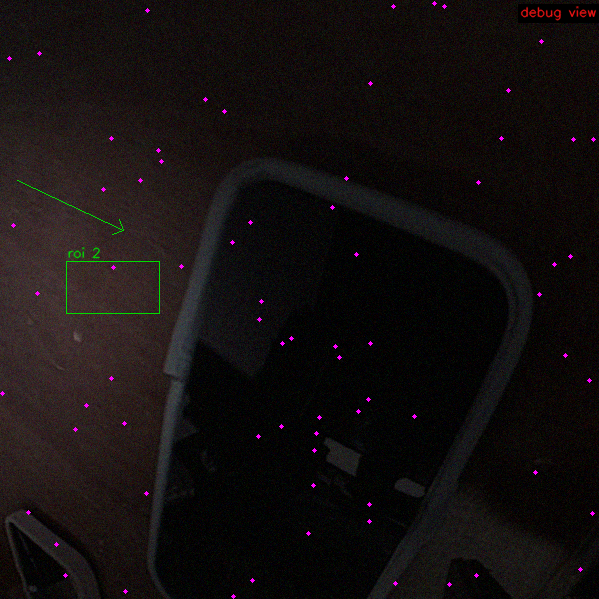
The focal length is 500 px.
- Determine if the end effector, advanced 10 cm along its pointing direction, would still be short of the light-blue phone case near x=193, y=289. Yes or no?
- No.
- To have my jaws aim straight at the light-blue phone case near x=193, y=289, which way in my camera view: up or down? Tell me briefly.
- Go up to aim at the light-blue phone case near x=193, y=289.
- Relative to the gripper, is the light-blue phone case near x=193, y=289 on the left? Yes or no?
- Yes.
